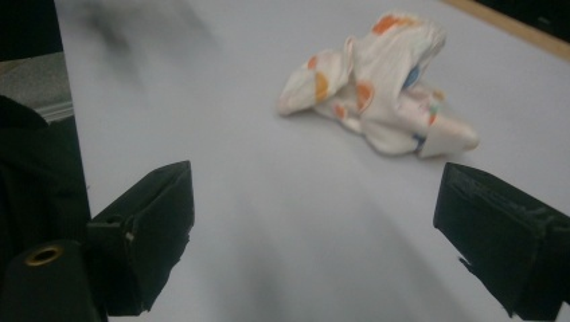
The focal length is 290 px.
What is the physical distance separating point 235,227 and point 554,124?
303mm

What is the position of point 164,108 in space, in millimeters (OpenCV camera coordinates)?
(-109, -48, 264)

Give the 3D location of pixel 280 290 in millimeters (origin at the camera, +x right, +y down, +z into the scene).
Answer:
(-2, 75, 168)

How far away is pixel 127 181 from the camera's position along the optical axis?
213mm

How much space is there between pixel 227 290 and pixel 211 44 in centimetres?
27.0

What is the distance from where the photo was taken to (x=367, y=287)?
0.559 feet

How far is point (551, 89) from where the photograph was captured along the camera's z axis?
0.998ft

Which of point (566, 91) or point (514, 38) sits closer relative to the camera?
point (566, 91)

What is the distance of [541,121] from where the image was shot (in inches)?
10.68

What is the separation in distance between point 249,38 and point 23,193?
0.871 feet

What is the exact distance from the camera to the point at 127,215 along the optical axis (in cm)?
6.3

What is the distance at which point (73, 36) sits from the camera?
339 millimetres

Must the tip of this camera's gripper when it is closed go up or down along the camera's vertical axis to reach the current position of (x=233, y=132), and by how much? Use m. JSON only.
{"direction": "up", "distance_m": 0.031}

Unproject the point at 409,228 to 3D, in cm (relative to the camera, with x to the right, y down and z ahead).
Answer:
(8.4, 4.6, 19.5)

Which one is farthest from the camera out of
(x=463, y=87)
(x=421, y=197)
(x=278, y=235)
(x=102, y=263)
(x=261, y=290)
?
(x=463, y=87)

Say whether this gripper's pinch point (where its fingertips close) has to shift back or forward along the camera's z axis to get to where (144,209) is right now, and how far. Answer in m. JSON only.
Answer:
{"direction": "back", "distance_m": 0.046}

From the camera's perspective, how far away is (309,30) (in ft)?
1.18

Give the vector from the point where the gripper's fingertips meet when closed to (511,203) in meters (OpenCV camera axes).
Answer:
(0.044, 0.003, -0.045)

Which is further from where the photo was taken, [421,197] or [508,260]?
[421,197]

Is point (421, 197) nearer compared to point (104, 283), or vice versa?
point (104, 283)

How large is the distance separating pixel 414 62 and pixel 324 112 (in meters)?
0.08

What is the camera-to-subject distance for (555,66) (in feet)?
1.09

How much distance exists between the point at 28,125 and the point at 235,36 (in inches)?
10.87

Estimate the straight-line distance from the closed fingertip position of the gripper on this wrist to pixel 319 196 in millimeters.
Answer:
100

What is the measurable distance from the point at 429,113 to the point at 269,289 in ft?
0.53

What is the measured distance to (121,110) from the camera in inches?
10.29

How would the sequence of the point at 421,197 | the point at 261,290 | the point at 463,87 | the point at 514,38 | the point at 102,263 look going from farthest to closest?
the point at 514,38 > the point at 463,87 > the point at 421,197 > the point at 261,290 > the point at 102,263
